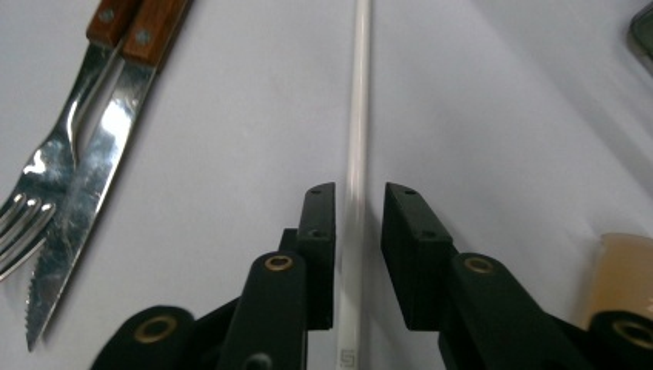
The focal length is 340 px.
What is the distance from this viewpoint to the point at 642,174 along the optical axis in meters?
0.115

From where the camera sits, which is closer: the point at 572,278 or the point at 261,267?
the point at 261,267

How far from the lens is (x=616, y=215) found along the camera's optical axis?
0.369ft

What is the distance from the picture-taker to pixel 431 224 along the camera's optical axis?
75 mm

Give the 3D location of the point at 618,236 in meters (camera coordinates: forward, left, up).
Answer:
(0.106, -0.093, -0.016)

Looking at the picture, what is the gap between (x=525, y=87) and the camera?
12.4 centimetres

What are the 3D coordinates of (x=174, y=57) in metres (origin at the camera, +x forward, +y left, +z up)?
(0.137, 0.062, 0.052)

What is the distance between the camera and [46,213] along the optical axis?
0.123 meters

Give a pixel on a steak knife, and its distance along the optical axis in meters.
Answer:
[83,191], 0.124 meters

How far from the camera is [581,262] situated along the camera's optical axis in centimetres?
11.0

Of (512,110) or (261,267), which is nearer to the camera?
(261,267)

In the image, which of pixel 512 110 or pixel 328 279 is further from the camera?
pixel 512 110

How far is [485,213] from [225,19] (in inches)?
5.02

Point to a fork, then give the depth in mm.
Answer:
(31, 208), 123 mm

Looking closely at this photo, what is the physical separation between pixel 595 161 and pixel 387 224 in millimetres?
84

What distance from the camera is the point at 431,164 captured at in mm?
120

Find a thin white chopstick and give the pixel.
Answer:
[358,116]

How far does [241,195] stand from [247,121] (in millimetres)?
29

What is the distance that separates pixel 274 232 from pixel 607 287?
0.347 ft

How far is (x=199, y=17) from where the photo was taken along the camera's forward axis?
140 mm
